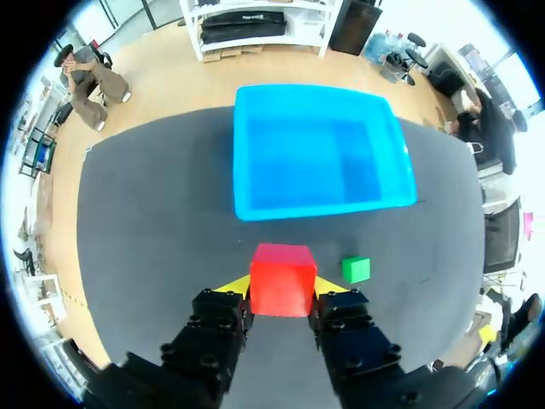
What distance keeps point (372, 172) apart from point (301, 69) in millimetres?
1354

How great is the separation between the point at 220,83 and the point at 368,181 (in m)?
1.32

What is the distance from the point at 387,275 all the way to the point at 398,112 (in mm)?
1573

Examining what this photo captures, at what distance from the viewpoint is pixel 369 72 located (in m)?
1.18

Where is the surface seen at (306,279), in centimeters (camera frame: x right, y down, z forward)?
(1.3, 3.6, 8.5)

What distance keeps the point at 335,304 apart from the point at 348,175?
0.22m

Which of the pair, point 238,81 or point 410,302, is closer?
point 410,302

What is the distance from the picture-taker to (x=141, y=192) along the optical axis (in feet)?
0.76

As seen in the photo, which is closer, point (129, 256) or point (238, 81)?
point (129, 256)

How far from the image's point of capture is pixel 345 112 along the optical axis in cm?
24.2

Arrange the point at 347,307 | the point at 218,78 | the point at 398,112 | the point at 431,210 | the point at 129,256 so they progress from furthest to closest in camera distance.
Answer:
the point at 398,112, the point at 218,78, the point at 431,210, the point at 129,256, the point at 347,307

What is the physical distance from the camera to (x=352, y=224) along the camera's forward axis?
0.822ft

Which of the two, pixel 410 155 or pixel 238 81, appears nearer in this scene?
pixel 410 155

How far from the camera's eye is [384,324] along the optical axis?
0.23 metres

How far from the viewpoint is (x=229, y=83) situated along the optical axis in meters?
1.05

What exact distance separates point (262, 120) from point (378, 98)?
0.18 meters

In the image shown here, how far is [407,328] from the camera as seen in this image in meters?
0.23

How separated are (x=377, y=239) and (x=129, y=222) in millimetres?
411

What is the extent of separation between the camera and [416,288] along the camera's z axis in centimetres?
24.7

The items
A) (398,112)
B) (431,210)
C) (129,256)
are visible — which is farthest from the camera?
(398,112)

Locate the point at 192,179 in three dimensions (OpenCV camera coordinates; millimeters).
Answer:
(-132, -43, 242)

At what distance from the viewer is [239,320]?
0.07 metres

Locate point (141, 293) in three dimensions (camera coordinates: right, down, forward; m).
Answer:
(-0.226, 0.138, 0.201)
